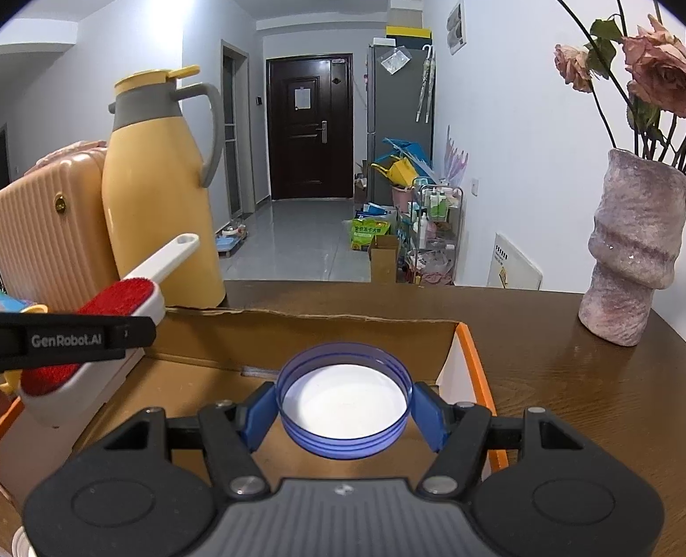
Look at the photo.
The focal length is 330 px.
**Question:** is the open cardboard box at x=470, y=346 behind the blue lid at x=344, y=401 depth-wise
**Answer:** yes

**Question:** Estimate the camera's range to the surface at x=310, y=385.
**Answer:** 14.7 centimetres or so.

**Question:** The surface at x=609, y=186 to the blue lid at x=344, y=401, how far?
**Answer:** Straight line: 40.3 centimetres.

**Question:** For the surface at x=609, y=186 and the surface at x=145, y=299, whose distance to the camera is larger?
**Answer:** It would be the surface at x=609, y=186.

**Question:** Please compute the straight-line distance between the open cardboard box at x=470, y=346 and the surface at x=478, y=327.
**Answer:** roughly 16.8 centimetres

